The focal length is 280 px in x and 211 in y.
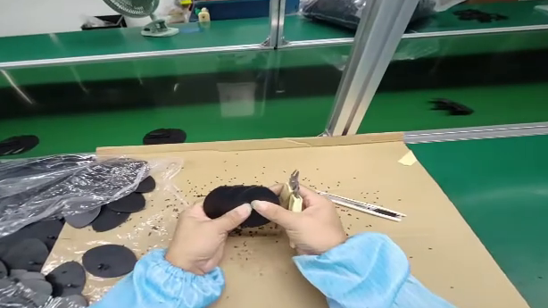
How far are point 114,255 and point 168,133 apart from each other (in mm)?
319

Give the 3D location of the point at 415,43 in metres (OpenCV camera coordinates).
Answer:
(0.544, -0.577, 1.245)

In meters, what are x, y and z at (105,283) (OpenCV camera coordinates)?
(-0.205, 0.208, 0.302)

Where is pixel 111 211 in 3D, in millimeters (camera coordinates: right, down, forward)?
(-246, 115, 385)

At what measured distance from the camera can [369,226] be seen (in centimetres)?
40.4

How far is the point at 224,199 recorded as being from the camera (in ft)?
1.023

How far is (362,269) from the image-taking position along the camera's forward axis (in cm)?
27.2

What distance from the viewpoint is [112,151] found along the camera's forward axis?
1.525ft

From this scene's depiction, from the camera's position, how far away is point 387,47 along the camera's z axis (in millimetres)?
385

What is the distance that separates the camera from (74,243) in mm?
338

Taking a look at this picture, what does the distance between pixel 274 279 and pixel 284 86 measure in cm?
148.0

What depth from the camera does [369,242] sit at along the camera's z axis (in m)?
0.283

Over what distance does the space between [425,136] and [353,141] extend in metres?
0.106

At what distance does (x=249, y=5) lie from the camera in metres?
1.328

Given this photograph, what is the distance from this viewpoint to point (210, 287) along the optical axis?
0.274 meters
